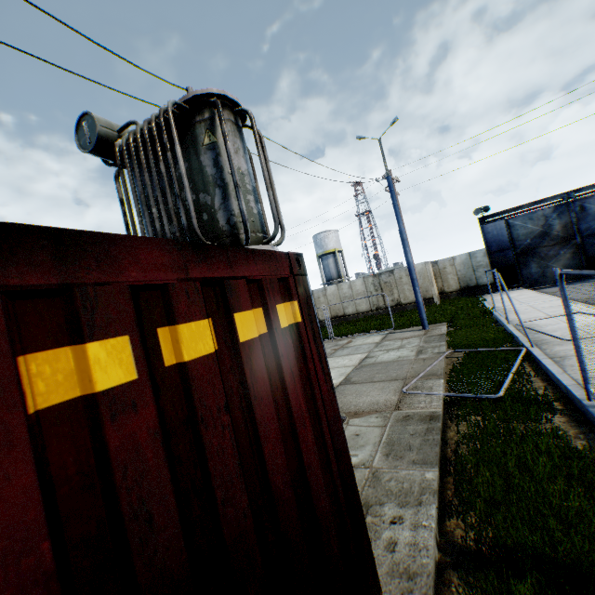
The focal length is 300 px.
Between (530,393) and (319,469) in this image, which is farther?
(530,393)

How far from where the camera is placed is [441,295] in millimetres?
25469

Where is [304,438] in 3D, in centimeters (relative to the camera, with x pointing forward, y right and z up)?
(195, 5, -92)

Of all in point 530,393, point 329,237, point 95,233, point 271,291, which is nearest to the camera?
point 95,233

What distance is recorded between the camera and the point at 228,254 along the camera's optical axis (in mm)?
1677

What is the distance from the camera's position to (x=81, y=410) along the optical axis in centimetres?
93

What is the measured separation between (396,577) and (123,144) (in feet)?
23.2

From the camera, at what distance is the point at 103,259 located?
1062 millimetres

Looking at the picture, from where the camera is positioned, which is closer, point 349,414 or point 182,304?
point 182,304

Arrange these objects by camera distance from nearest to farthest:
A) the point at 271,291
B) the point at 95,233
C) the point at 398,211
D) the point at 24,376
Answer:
the point at 24,376 < the point at 95,233 < the point at 271,291 < the point at 398,211

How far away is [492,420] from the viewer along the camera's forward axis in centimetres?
477

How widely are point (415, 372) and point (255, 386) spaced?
7.78 meters

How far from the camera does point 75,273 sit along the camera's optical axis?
97 cm

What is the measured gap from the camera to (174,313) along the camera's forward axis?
1283 millimetres

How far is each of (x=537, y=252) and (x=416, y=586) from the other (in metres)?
26.8

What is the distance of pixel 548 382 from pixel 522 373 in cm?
63

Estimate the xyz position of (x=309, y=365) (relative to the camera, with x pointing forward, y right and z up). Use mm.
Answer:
(2230, 87, -512)

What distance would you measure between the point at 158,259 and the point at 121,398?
562 mm

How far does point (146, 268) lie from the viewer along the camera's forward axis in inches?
47.4

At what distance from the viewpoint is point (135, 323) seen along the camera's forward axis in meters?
1.11

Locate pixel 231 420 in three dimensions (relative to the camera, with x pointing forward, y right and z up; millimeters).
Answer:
(1438, -321, -595)

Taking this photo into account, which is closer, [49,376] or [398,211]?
[49,376]

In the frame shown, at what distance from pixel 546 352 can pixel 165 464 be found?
9308mm
